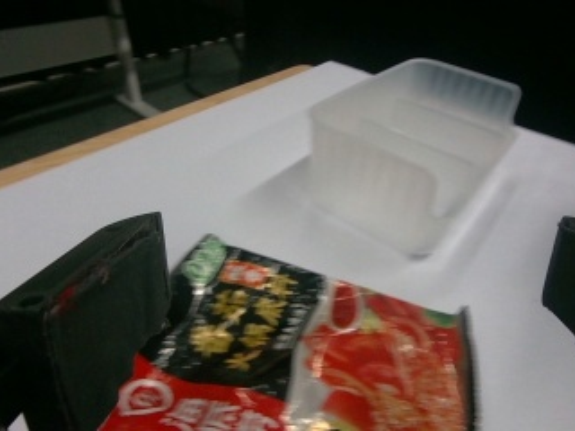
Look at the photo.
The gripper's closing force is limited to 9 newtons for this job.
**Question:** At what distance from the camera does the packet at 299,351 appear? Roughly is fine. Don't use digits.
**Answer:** Twenty-two centimetres.

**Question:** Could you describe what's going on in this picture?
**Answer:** A shiny red and black packet with gold lettering lies between the dark fingers of a gripper. Behind it is an empty translucent plastic container, and the background is dim.

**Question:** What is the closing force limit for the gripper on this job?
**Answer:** 9 newtons

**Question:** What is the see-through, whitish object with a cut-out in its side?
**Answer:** An empty plastic bin

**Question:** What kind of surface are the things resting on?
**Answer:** A white tabletop

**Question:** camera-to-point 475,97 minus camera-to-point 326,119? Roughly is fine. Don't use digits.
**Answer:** Eight centimetres.

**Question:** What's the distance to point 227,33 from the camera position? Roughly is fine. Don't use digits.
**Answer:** Two hundred seventy-five centimetres.

